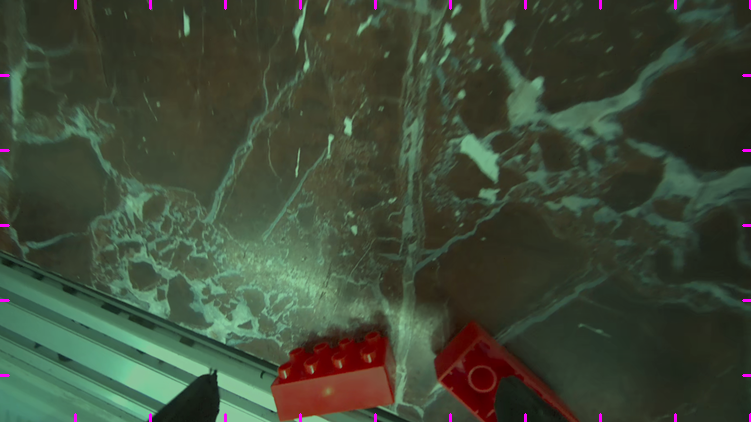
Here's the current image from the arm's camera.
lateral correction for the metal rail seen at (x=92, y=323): left by 19.0 cm
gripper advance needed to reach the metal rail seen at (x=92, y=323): 9.7 cm
